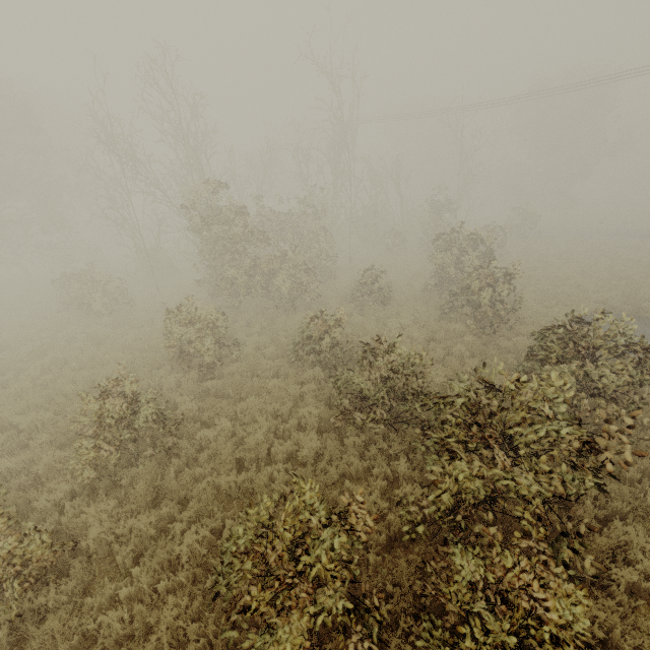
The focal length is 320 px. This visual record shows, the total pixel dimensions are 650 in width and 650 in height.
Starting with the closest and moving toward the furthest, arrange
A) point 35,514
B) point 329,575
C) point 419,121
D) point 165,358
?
point 329,575 → point 35,514 → point 165,358 → point 419,121

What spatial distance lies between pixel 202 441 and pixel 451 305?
1200 centimetres

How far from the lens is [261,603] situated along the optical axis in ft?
11.5

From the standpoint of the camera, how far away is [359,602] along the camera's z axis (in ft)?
15.1

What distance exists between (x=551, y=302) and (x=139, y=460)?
16707 millimetres

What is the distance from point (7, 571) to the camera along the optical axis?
461 cm

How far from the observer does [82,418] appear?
693 cm

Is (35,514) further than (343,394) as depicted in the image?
No

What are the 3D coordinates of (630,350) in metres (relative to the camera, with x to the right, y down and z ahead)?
(6.14, 0.52, 6.54)

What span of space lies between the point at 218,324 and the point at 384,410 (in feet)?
21.4

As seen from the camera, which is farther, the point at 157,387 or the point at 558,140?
the point at 558,140

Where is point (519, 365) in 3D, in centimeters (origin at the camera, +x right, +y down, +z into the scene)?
(547, 113, 914)

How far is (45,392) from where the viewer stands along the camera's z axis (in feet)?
34.8

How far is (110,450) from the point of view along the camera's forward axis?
7699 mm

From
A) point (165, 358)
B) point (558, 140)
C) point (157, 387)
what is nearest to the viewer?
point (157, 387)

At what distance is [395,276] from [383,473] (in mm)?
15361

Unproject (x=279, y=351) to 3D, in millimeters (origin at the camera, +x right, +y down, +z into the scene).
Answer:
(-1644, 979, 11820)

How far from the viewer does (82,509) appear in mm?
6152

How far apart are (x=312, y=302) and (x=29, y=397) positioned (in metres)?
11.5

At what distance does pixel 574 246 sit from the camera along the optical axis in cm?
2553

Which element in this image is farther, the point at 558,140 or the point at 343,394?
the point at 558,140

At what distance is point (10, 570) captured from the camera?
4.68 meters
